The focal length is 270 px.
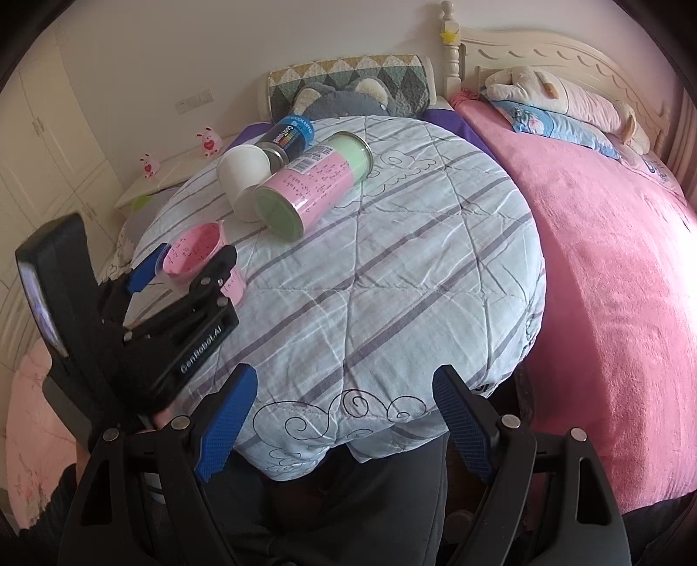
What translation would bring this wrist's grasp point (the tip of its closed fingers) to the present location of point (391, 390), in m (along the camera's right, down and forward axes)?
(0.031, 0.026, 0.043)

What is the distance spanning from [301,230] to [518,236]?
0.218 metres

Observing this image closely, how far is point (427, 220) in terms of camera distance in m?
0.252

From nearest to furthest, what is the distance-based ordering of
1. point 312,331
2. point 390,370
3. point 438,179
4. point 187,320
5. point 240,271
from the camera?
point 187,320, point 390,370, point 312,331, point 240,271, point 438,179

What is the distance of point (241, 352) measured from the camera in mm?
201

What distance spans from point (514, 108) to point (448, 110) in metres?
0.277

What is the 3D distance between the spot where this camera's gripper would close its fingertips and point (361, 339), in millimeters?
64

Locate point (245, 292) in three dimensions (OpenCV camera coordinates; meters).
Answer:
(-0.090, -0.005, 0.237)

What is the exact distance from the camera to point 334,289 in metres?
0.222

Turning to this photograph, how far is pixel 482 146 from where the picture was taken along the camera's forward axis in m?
0.610

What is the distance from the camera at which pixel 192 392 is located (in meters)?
0.190

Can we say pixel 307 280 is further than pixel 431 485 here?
No

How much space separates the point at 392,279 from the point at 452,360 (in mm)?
81

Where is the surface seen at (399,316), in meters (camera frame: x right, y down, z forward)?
(0.042, 0.013, 0.196)

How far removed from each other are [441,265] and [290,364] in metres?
0.146

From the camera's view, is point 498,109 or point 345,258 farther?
point 498,109

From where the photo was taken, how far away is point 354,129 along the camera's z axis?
41.5cm

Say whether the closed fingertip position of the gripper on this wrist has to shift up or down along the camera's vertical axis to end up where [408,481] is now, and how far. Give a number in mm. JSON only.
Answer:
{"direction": "down", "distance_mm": 187}

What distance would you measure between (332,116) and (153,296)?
2.914 ft

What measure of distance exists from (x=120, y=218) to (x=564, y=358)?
252.0cm

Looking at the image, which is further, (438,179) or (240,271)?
(438,179)

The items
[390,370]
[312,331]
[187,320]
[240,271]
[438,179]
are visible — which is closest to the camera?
[187,320]

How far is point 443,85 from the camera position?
2.867 feet

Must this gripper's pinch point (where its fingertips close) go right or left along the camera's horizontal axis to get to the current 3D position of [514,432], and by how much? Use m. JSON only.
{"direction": "right", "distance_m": 0.053}

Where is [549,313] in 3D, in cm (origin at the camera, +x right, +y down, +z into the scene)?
(42.2, 3.0, 43.1)

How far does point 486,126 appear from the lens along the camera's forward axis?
71.2 centimetres

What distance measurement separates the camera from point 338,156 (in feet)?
0.821
